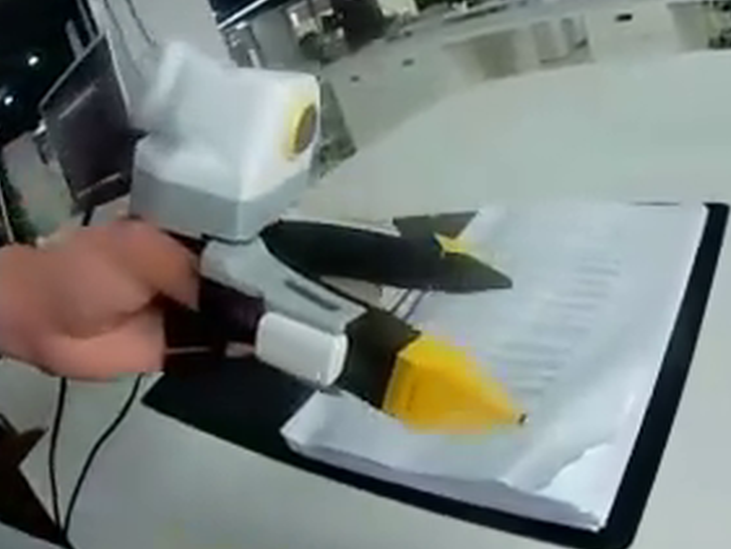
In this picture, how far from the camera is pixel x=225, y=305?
Roughly 20.6 cm.

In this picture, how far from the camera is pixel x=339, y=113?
Roughly 322.6 cm.

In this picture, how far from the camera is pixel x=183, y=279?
Roughly 21.7 cm.

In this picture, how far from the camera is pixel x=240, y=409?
Roughly 42.5 cm.

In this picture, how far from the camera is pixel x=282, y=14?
Roughly 487.1 cm.

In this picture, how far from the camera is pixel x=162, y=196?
Roughly 21.1 cm.

